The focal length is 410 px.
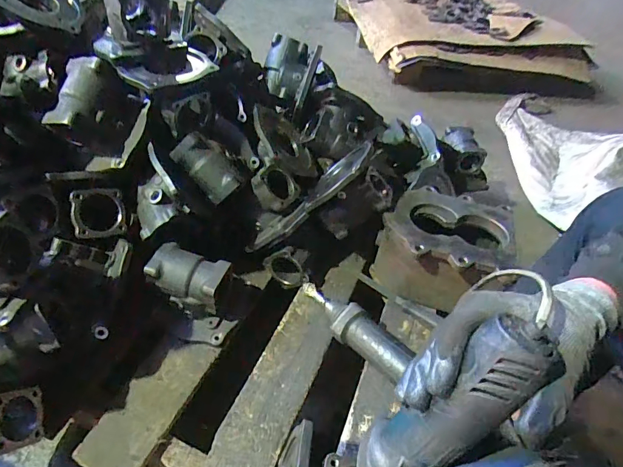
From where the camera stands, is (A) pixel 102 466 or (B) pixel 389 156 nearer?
(A) pixel 102 466

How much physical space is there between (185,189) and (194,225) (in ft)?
0.23

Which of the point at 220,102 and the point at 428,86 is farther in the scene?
the point at 428,86

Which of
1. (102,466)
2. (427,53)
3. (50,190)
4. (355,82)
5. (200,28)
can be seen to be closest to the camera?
(102,466)

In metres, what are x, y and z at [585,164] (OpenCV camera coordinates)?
(0.830, -0.210, 1.281)

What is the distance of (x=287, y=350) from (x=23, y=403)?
37.9 cm

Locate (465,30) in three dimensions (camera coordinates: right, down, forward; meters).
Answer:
(0.650, -0.861, 1.758)

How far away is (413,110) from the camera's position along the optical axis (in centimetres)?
162.4

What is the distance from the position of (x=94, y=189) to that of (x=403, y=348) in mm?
563

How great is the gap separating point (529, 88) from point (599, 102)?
74.4 cm

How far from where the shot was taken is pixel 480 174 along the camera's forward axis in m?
1.07

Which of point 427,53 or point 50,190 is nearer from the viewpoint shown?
point 50,190

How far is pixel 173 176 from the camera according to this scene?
0.71 metres

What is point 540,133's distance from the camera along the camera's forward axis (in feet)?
4.91

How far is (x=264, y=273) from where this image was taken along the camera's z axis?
0.81m

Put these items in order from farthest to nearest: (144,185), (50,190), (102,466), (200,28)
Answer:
1. (200,28)
2. (144,185)
3. (50,190)
4. (102,466)

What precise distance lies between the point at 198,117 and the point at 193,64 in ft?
0.32

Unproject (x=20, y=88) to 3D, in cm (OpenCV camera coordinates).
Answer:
(-53.3, -26.6, 71.5)

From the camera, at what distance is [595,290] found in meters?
0.35

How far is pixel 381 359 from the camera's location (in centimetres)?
64.3

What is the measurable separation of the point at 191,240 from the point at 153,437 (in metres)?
0.34

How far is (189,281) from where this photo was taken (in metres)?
0.64

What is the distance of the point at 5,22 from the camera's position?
683mm
